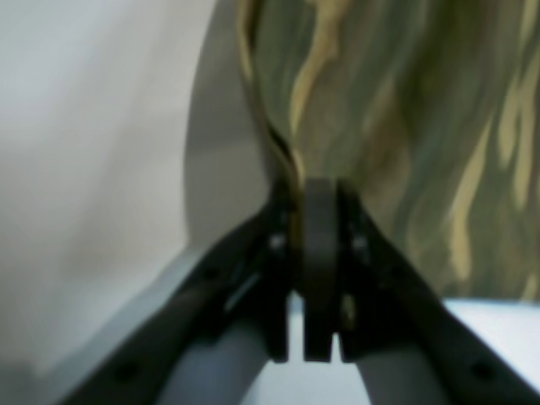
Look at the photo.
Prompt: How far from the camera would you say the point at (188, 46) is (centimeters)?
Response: 14.7 centimeters

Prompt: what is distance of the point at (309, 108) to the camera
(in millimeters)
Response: 138 millimeters

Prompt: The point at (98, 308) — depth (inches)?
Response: 5.4 inches

